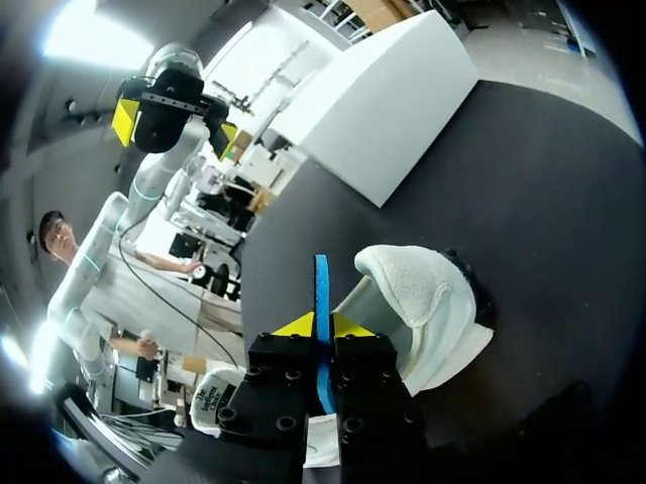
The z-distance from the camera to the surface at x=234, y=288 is 7 ft.
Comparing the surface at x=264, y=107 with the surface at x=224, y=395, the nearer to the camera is the surface at x=224, y=395.
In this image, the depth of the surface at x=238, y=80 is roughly 10 ft.
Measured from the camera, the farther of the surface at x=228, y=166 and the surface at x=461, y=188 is the surface at x=228, y=166.
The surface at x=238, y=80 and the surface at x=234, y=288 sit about 12 ft from each other.
